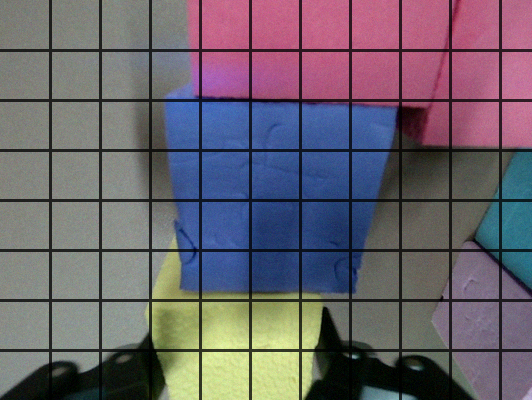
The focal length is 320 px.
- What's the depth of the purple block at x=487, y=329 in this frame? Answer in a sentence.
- The depth is 6.0 inches.
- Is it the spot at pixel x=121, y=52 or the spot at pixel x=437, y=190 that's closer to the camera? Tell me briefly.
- Going with the spot at pixel x=121, y=52.
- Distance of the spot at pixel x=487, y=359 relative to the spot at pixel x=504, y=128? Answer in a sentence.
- I'd say 4.9 inches.
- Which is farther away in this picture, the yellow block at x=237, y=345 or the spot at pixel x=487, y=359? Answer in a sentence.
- The spot at pixel x=487, y=359 is the farther one.
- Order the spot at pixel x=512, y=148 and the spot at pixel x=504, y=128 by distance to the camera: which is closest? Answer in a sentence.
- It's the spot at pixel x=504, y=128.
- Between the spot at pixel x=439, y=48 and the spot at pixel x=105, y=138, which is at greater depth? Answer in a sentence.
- It's the spot at pixel x=105, y=138.
